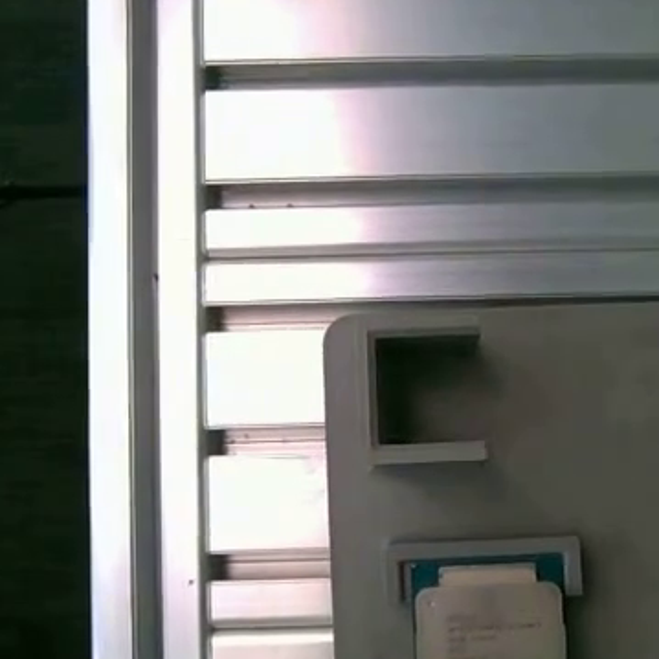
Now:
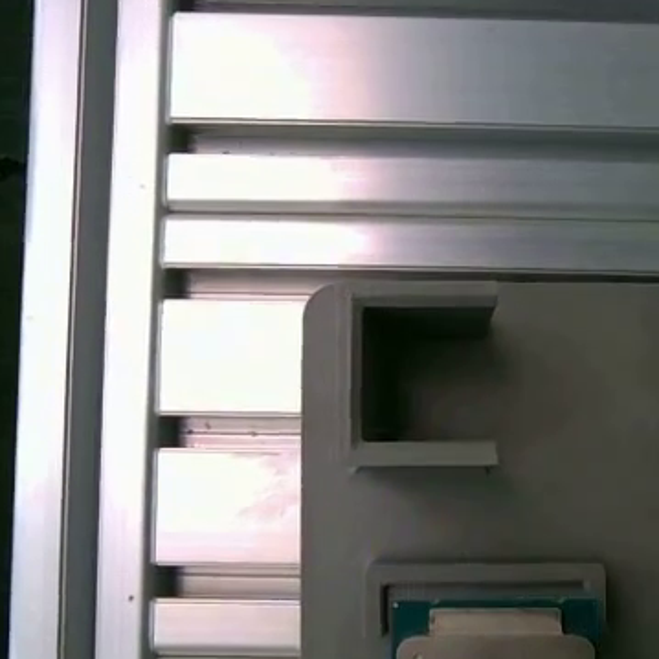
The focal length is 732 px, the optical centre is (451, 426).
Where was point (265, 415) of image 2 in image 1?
[295, 426]
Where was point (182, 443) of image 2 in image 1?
[226, 451]
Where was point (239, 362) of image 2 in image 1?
[272, 383]
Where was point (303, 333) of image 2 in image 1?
[324, 357]
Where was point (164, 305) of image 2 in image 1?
[207, 338]
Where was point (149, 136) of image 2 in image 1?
[188, 197]
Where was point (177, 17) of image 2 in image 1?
[207, 95]
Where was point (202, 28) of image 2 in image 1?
[230, 103]
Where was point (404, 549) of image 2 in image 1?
[416, 532]
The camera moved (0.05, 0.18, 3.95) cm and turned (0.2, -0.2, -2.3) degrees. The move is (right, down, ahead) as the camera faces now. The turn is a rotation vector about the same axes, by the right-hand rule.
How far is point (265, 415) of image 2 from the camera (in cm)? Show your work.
Same point in image 1: (295, 426)
Lens distortion: small
With the camera's turn undone = (295, 426) rotated by (-0.2, 0.2, 2.3) degrees = (298, 422)
Shift in x = 298 - 265 = 33 px
Pixels from centre = 298 - 451 = -153 px
Depth = (focal length · move right - pixels from centre · move ahead) / shift = (732 · 0.05 - (-153) · 3.95) / 33 = (36.6 - (-604.35)) / 33 = 640.95 / 33 = 19.4 cm
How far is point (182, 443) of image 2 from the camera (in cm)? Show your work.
Same point in image 1: (226, 451)
Lens distortion: small
With the camera's turn undone = (226, 451) rotated by (-0.2, 0.2, 2.3) degrees = (228, 445)
Shift in x = 228 - 182 = 46 px
Pixels from centre = 228 - 451 = -223 px
Depth = (focal length · move right - pixels from centre · move ahead) / shift = (732 · 0.05 - (-223) · 3.95) / 46 = (36.6 - (-880.85)) / 46 = 917.45 / 46 = 19.9 cm
